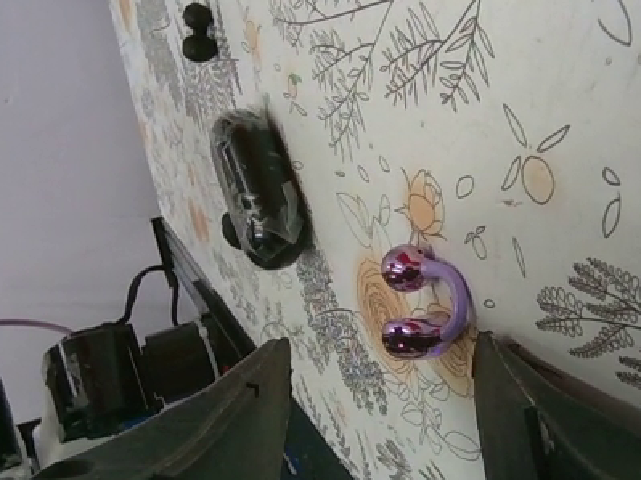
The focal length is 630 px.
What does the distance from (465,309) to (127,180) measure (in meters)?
0.72

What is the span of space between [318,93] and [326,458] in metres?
0.20

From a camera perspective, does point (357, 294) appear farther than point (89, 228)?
No

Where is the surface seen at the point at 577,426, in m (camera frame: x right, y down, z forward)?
(0.037, 0.027, 0.086)

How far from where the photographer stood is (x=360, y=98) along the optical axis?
0.18 meters

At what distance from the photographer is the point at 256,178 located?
0.24 m

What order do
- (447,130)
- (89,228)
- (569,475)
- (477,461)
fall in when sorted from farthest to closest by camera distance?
(89,228) > (477,461) > (447,130) > (569,475)

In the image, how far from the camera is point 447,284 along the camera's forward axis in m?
0.15

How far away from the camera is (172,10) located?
1.297 ft

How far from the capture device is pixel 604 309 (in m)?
0.11

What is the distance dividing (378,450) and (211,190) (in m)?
0.24

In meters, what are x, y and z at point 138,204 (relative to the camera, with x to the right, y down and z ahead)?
(-0.225, -0.043, 0.823)

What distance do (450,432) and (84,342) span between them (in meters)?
0.40

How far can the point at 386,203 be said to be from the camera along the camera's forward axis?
0.592ft

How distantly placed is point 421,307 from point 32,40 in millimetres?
702

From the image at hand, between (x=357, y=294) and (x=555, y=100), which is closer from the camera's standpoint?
(x=555, y=100)

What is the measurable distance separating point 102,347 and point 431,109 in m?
0.43

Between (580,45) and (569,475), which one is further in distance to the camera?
(580,45)

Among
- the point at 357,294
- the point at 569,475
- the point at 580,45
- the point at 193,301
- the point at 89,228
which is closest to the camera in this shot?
the point at 569,475

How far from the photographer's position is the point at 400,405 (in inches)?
8.27

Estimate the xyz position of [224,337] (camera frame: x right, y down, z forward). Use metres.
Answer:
(-0.078, 0.081, 0.531)

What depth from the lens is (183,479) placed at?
72 mm

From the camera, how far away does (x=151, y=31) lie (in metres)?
0.49
